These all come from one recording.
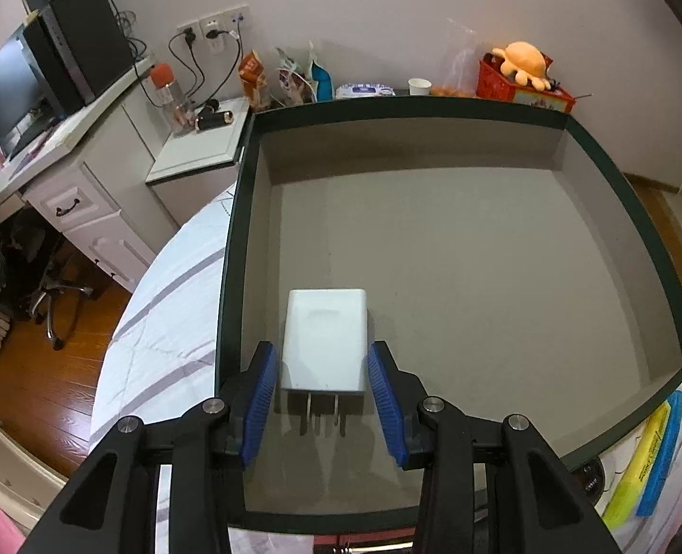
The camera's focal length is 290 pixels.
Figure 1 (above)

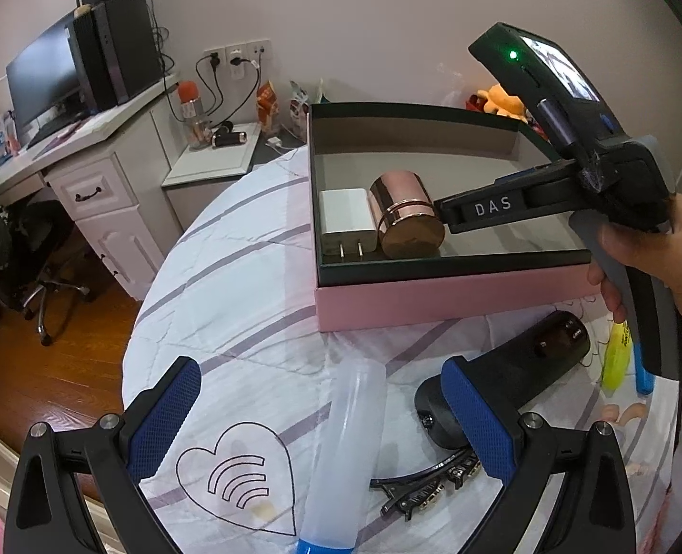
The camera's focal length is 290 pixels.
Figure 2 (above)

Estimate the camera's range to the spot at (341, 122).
0.29 m

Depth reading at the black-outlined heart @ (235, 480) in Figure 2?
0.12 m

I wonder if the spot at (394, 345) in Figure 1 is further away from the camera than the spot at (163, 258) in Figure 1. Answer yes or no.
no

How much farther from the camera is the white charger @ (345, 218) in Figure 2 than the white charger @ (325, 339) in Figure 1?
0.07 m

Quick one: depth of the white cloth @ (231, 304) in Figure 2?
0.18 m

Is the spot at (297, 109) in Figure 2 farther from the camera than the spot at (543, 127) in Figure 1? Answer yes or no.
yes

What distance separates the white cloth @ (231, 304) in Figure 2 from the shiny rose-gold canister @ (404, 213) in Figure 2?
0.13 m

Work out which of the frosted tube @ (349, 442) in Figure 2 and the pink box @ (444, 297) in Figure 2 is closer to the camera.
the frosted tube

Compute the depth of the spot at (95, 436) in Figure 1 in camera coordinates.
0.12 m

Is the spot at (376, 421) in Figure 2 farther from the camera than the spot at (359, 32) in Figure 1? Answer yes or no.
no

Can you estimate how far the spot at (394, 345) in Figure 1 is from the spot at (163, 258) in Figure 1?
0.18 m

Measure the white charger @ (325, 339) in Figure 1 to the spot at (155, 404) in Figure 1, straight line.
0.11 m

